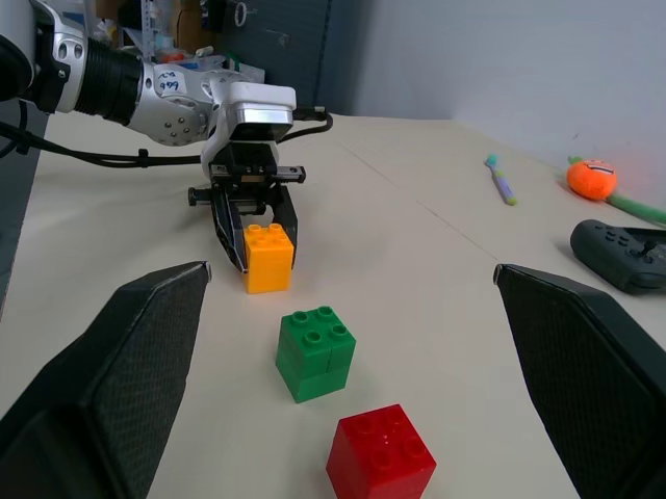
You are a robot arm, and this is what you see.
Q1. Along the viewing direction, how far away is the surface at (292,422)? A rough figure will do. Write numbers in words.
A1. Twenty-two centimetres

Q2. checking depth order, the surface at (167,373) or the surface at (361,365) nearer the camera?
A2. The surface at (167,373)

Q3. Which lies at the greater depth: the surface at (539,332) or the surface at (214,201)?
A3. The surface at (214,201)

